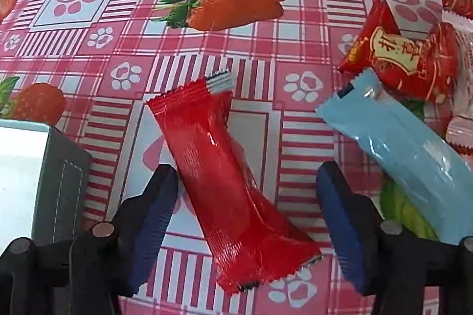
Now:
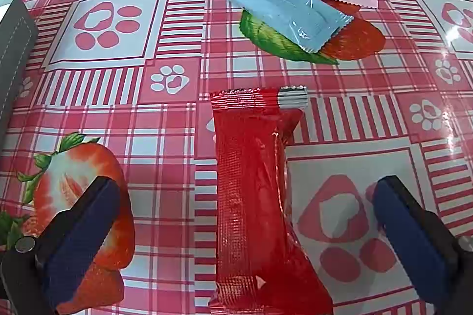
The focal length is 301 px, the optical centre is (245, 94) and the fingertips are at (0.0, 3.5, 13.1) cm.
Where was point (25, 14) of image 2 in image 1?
[70, 146]
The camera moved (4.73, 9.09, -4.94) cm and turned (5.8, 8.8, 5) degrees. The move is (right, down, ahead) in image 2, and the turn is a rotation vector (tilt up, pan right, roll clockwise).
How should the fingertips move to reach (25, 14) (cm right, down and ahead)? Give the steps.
Same point in image 1: (70, 146)
Lens distortion: too large to triangulate
Depth ≈ 14.4 cm
Right of the camera ≈ -13.6 cm
Down from the camera ≈ -4.9 cm
From the fingertips = (right, down, depth) - fingertips = (-13.6, -4.9, 14.4) - (0.0, 3.5, 13.1) = (-13.6, -8.4, 1.3) cm
Between the fingers? no
